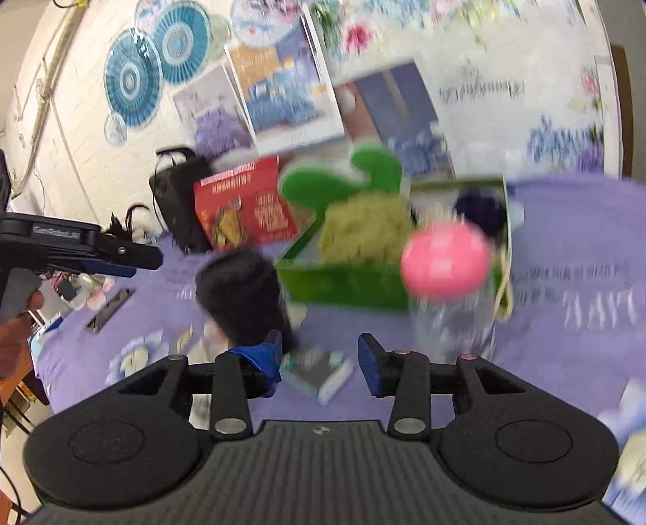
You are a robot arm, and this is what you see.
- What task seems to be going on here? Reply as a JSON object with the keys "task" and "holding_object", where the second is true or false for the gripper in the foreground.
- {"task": "handling or sorting items on a covered table", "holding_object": false}
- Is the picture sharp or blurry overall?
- Somewhat blurry
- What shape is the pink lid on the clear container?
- Rounded, like a dome
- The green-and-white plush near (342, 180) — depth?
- 34.6 centimetres
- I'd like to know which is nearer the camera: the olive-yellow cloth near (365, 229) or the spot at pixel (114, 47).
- the olive-yellow cloth near (365, 229)
